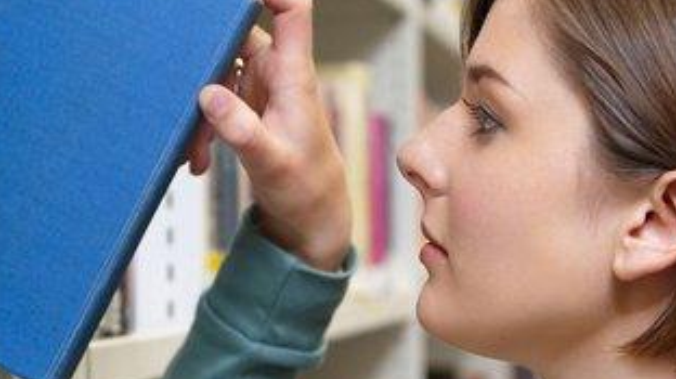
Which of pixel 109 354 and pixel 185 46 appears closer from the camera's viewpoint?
pixel 185 46

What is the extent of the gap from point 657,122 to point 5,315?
413 millimetres

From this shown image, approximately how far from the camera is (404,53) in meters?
2.35

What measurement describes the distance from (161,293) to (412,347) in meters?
1.04

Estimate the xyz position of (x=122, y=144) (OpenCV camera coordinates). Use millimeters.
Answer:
(-124, -26, 953)

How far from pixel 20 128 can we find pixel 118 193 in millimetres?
69

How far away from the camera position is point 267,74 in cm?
118

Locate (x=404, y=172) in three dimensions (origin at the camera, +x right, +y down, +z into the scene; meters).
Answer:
(0.05, -0.01, 1.16)

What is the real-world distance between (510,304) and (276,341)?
0.24m

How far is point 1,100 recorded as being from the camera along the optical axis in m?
0.96

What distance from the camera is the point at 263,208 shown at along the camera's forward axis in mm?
1241

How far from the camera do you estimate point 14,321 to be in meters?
0.94

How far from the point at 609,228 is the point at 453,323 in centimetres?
12

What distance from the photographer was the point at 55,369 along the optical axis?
0.93 m

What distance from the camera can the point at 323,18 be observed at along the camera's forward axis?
91.5 inches

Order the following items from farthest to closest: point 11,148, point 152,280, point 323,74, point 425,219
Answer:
point 323,74, point 152,280, point 425,219, point 11,148

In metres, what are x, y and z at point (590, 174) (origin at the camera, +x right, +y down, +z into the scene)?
(0.16, -0.01, 1.06)

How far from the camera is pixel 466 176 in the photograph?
1.10 metres

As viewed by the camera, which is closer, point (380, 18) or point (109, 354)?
point (109, 354)

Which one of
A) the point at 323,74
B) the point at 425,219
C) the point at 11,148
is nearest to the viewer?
the point at 11,148

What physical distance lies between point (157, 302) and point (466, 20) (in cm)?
34

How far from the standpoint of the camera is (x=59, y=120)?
3.14ft

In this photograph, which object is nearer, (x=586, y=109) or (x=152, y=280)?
(x=586, y=109)
